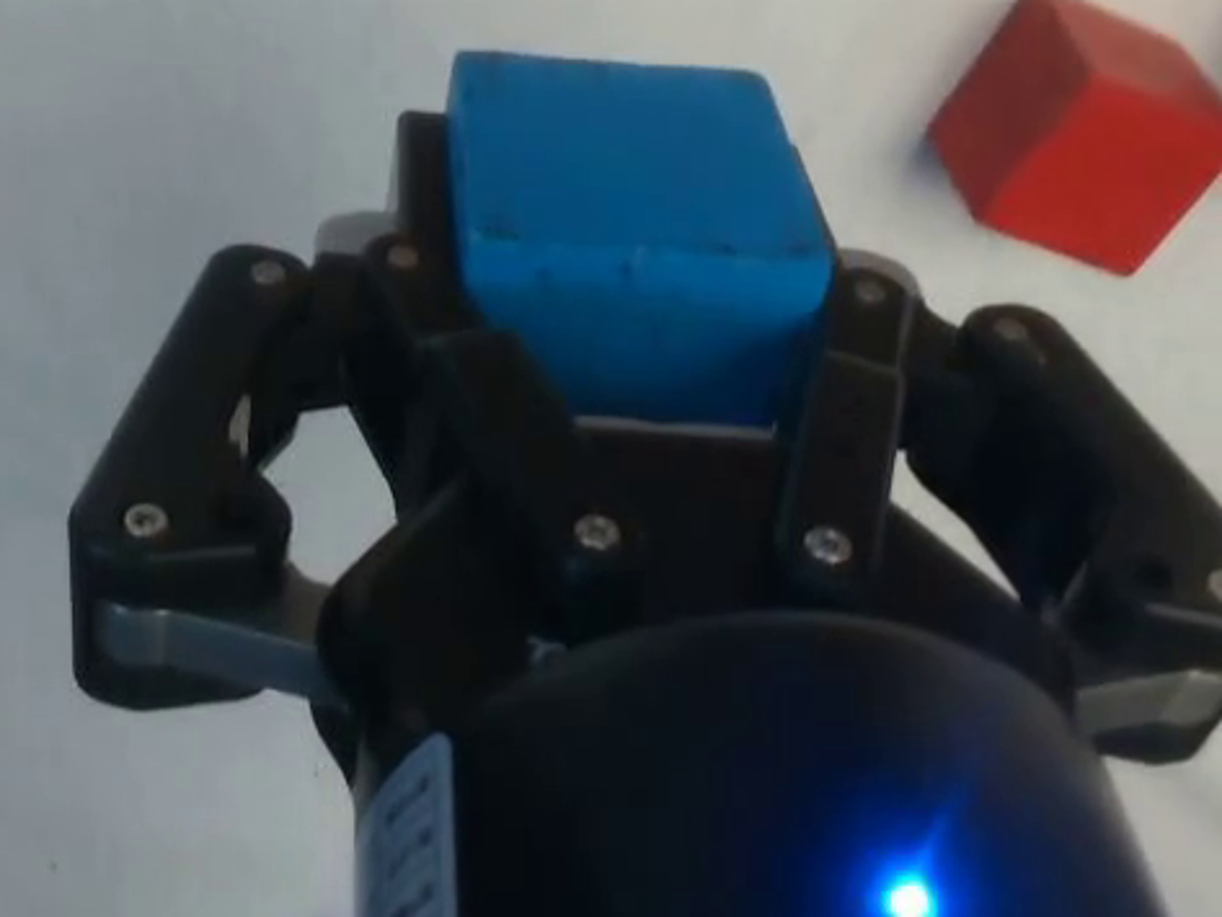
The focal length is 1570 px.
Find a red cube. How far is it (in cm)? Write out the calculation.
Location: (1083, 161)
Opposite edges: (1011, 236), (1158, 33)
Size in pixels = √((1158 - 1011)² + (236 - 33)²) = 251 px
Actual size ≈ 6.8 cm
Distance = focal length × actual size / size in pixels = 1570 × 6.8 / 251 = 42.5 cm
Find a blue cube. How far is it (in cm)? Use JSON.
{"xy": [634, 220], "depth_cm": 18.2}
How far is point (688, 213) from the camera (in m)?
0.18
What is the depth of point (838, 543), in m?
0.14
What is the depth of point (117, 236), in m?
0.47
